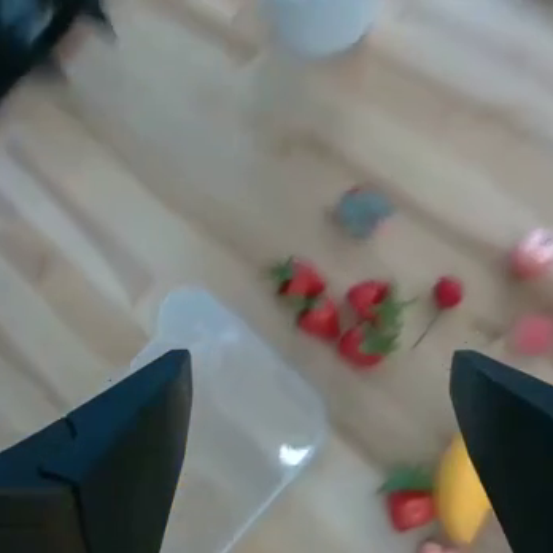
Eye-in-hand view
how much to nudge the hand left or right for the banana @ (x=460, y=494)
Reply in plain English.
Around 0.095 m right.
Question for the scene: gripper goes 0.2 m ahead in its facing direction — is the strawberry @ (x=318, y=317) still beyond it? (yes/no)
Yes
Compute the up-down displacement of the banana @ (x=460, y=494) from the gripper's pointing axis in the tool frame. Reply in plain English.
Roughly 0.178 m down.
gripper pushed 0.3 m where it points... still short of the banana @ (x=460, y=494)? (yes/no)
No
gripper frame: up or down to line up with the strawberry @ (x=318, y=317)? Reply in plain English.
Shift down.
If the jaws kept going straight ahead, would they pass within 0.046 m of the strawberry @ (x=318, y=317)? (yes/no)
No
